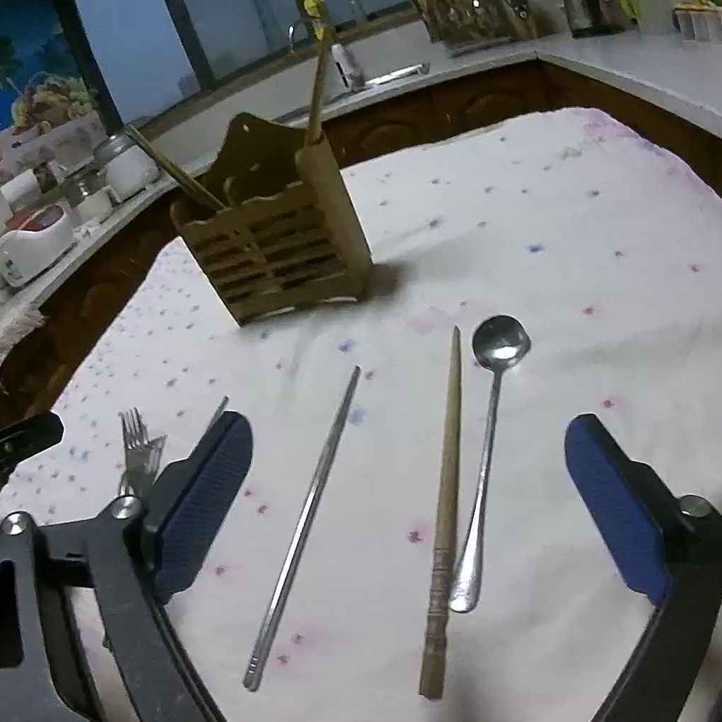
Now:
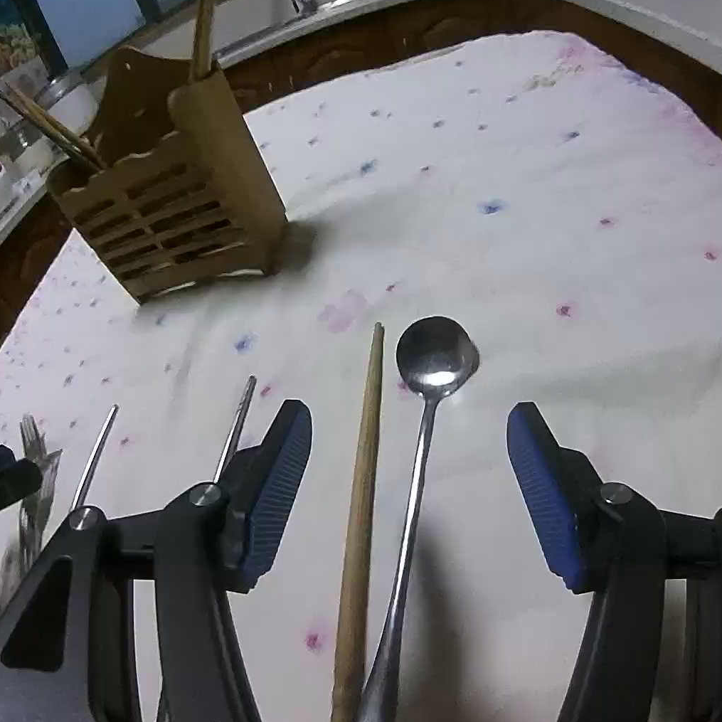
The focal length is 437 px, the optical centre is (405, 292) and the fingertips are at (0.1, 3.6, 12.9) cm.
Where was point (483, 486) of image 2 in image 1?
[539, 420]
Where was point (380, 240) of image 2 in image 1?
[451, 273]
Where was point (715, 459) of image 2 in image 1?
[702, 396]
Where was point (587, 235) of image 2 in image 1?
[606, 263]
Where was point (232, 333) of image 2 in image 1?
[335, 340]
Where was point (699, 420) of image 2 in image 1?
[688, 371]
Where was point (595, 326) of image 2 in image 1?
[611, 318]
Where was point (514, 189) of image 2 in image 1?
[552, 235]
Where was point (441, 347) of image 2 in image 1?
[504, 332]
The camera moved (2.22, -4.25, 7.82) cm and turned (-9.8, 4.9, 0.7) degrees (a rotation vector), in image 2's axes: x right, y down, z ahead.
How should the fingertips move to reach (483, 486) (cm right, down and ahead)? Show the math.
In image 1: (539, 420)
Lens distortion: noticeable, but triangulation still works here
Corrected for the turn = (539, 420) rotated by (9.8, -4.9, -0.7) degrees = (496, 339)
Shift in y = 339 − 486 = -147 px
Pixels from centre = 339 − 292 = 47 px
Depth = (focal length × move down − pixels from centre × move ahead) ÷ shift = (437 × (-4.25) − 47 × 7.82) ÷ (-147) = (-1857.25 − 367.54) ÷ (-147) = -2224.79 ÷ (-147) = 15.1 cm
Right of the camera ≈ 2.9 cm
Down from the camera ≈ 7.3 cm
Offset = (right, down, depth) − fingertips = (2.9, 7.3, 15.1) − (0.1, 3.6, 12.9) = (2.8, 3.7, 2.2) cm
If I closed now, would that point be between the fingertips? no
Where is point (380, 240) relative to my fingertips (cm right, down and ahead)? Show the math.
In image 1: (451, 273)
Lens distortion: small
Corrected for the turn = (451, 273) rotated by (9.8, -4.9, -0.7) degrees = (413, 197)
Shift in y = 197 − 240 = -43 px
Pixels from centre = 197 − 292 = -95 px
Depth = (focal length × move down − pixels from centre × move ahead) ÷ shift = (437 × (-4.25) − (-95) × 7.82) ÷ (-43) = (-1857.25 − (-742.9)) ÷ (-43) = -1114.35 ÷ (-43) = 25.9 cm
Right of the camera = (x − centre x) × depth ÷ focal length = (380 − 405) × 25.9 ÷ 437 = -1.5 cm
Down from the camera = (y − centre y) × depth ÷ focal length = (240 − 292) × 25.9 ÷ 437 = -3.1 cm
Offset = (right, down, depth) − fingertips = (-1.5, -3.1, 25.9) − (0.1, 3.6, 12.9) = (-1.6, -6.7, 13.0) cm
If I closed now, would that point be between the fingertips? no
